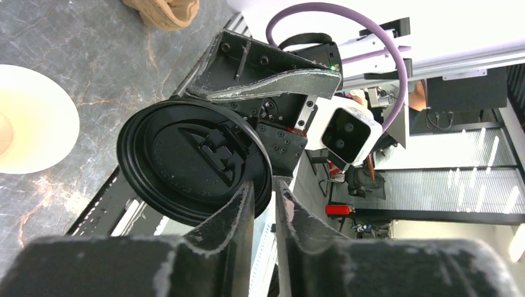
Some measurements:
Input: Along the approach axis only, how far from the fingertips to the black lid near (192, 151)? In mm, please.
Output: 24 mm
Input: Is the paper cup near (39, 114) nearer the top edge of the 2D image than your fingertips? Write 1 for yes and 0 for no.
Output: 1
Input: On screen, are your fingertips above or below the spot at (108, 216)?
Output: above
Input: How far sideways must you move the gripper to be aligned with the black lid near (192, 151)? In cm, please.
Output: 4.4 cm left
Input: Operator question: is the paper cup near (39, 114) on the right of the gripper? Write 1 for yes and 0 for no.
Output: 0
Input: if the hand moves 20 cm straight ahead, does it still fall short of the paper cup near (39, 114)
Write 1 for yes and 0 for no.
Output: 0
